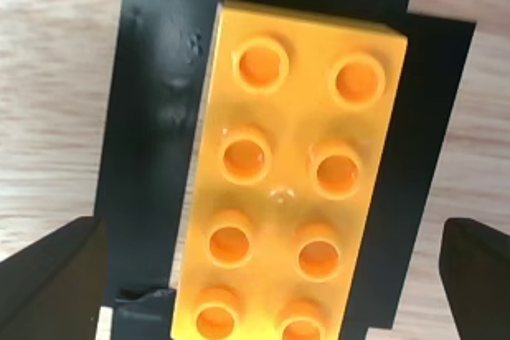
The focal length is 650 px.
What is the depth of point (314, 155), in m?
0.11
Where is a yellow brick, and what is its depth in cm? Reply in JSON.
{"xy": [291, 200], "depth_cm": 11.9}
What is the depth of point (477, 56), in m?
0.13
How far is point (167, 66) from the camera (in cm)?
13.6
